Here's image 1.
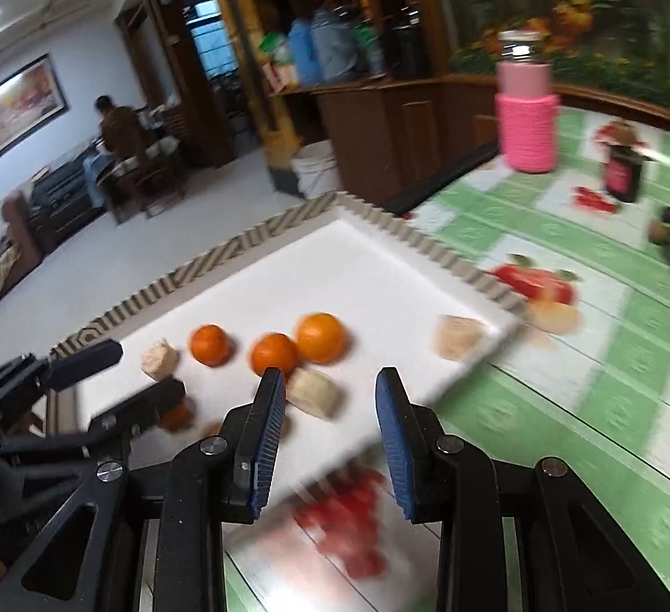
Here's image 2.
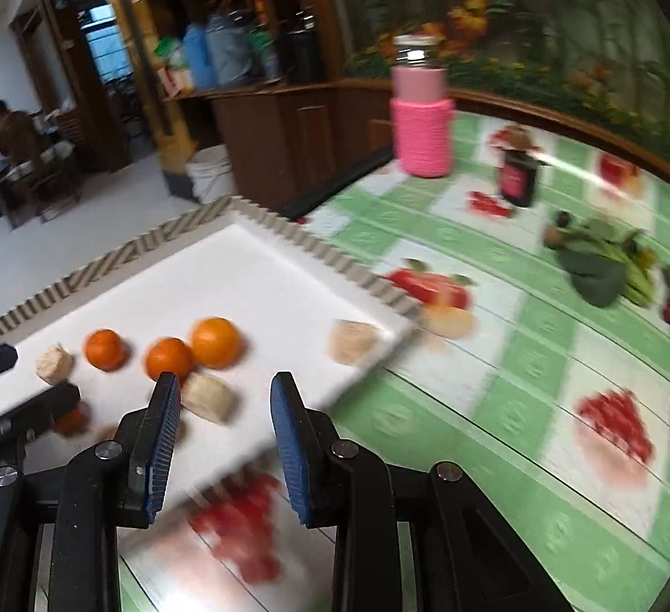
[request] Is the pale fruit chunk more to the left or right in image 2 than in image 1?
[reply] Left
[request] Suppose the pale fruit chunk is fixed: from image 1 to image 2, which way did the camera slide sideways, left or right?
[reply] Right
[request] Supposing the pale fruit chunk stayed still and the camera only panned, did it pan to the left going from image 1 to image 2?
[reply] No
